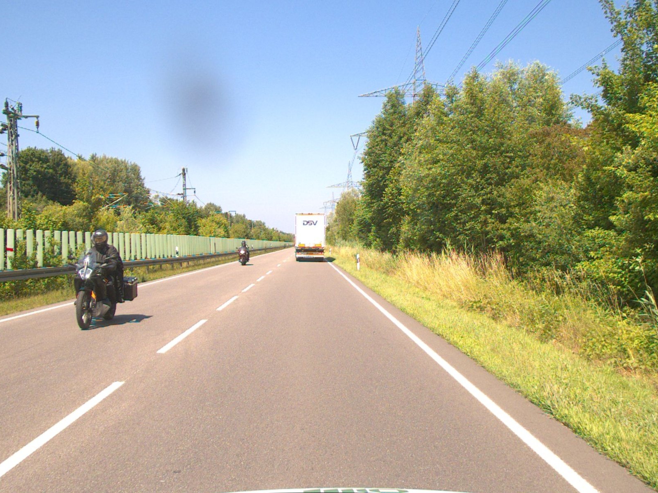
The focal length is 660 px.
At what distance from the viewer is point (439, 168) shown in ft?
96.6

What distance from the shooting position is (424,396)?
6.86 meters

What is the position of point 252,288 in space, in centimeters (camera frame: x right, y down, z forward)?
(-265, 138, 2298)

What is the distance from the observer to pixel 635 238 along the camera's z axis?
1283 cm

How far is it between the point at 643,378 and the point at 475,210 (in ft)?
59.4

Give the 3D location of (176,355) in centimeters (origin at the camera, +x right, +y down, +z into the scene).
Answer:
(-211, 144, 917)

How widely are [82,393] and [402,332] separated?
20.6 ft

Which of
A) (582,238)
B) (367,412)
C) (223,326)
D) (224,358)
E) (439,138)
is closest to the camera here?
(367,412)

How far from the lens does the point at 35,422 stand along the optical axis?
5655 millimetres

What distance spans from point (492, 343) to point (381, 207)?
35.7 metres

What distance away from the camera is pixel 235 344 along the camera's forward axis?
1018 cm

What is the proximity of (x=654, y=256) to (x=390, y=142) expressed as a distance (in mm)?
32535

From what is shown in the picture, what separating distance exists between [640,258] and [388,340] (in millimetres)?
4951

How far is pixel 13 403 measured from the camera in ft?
20.5

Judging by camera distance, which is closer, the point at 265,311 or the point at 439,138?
the point at 265,311

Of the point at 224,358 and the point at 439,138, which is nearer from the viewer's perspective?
the point at 224,358

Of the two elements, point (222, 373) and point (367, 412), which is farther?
point (222, 373)

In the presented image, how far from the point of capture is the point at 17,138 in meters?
38.0

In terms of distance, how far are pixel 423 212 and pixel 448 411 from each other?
1078 inches

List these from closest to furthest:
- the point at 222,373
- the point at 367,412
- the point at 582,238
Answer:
the point at 367,412
the point at 222,373
the point at 582,238

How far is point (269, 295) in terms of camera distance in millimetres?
19904

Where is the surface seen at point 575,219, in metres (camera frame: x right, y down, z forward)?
(6.57, -0.70, 17.74)

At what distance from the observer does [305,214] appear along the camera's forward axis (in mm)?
55530
